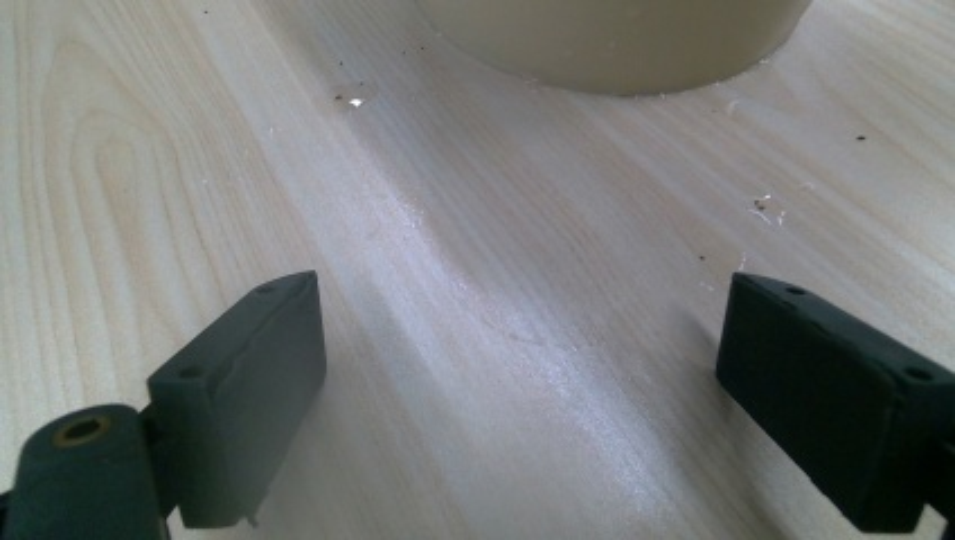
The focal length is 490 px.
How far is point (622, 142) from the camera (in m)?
0.131
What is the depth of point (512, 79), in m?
0.143
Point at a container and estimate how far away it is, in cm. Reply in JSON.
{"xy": [609, 37], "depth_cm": 12.4}
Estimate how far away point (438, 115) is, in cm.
13.7
